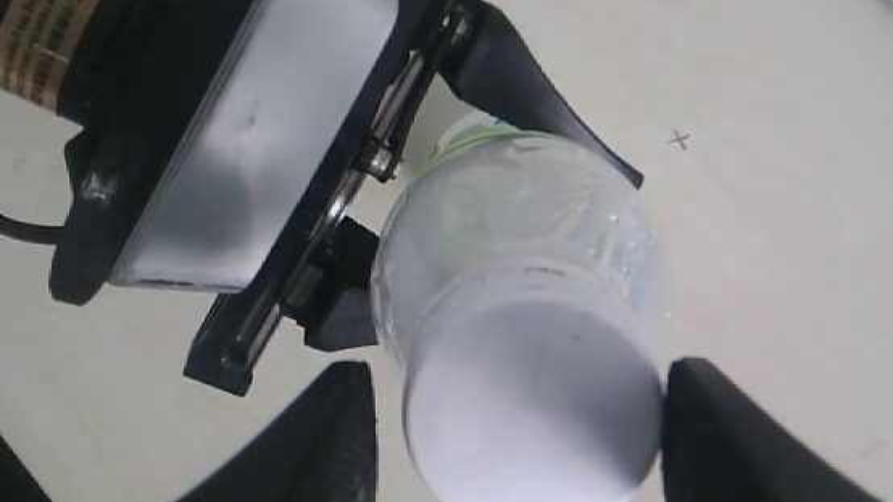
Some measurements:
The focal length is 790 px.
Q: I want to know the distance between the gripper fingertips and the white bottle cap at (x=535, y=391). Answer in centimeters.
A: 0.6 cm
